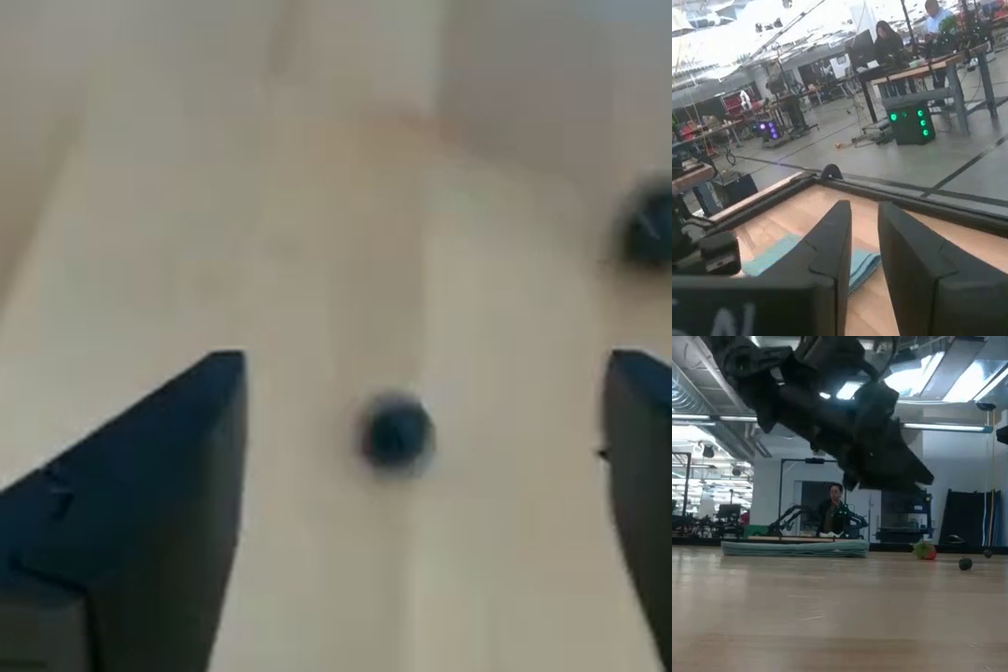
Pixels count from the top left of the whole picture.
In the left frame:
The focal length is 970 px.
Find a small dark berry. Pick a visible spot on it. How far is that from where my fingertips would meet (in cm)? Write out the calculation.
Where the fingertips would meet: pixel (424, 402), depth ~ 11.0 cm
Small dark berry: pixel (393, 437), depth ~ 20.3 cm
Ahead = object depth - fingertip depth = 20.3 - 11.0 = 9.3 cm
Right of the fingertips ~ 0.2 cm
Down from the fingertips ~ 2.4 cm
Distance = sqrt(ahead**2 + right**2 + down**2) = sqrt(9.3**2 + 0.2**2 + 2.4**2) = 9.6 cm
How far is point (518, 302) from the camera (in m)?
0.238
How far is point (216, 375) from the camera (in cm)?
9.8
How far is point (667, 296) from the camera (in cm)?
24.8
